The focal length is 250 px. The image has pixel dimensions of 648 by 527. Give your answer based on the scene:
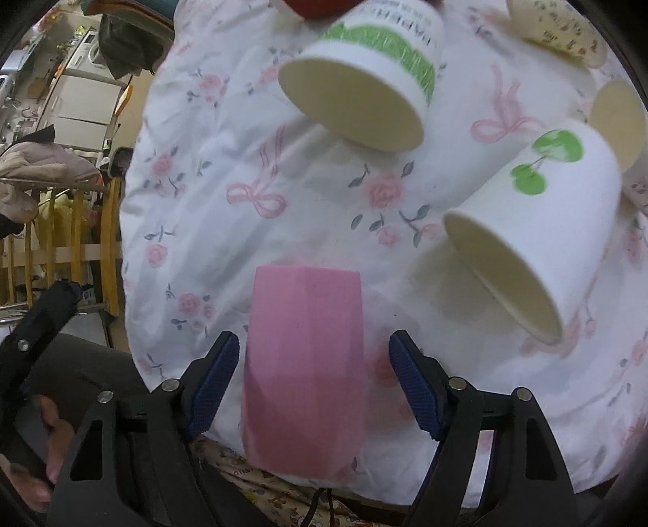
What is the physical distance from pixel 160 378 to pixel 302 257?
0.19 metres

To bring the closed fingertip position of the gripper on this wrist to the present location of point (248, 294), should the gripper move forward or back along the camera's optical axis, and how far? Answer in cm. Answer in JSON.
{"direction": "forward", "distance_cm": 2.8}

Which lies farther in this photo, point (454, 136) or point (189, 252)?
point (189, 252)

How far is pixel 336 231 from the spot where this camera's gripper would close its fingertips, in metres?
0.06

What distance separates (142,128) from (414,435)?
34.8 centimetres

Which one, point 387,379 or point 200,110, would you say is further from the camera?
point 200,110

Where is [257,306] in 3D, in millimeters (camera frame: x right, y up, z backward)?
(-25, -16, -108)

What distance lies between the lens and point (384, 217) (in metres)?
0.12

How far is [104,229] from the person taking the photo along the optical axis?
3.306ft

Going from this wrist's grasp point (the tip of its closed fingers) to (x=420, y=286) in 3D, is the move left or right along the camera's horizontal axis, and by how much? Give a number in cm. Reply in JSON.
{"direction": "right", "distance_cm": 5.3}

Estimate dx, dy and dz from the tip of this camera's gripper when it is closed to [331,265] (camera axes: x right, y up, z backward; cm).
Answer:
(0.9, 3.9, -0.8)

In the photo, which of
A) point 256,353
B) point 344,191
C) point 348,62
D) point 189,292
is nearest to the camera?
point 348,62

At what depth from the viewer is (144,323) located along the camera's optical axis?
0.593 feet

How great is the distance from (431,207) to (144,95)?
6.630 feet

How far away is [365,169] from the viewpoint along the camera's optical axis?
127mm

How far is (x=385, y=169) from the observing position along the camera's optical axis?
122mm

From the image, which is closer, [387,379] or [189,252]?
[387,379]

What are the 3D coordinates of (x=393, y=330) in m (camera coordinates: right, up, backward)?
(0.041, -0.031, -0.123)

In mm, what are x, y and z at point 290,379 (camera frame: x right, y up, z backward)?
(-10, -46, -98)

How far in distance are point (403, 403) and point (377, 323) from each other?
49 mm

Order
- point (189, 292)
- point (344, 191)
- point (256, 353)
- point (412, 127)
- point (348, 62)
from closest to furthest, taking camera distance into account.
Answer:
point (348, 62)
point (412, 127)
point (256, 353)
point (344, 191)
point (189, 292)

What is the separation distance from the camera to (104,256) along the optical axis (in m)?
1.01

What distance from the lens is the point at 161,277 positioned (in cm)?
18.2

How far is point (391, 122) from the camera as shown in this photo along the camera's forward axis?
0.09 meters

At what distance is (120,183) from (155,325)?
4.576ft

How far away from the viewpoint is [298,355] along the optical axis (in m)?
0.10

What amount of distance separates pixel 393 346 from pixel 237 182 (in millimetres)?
141
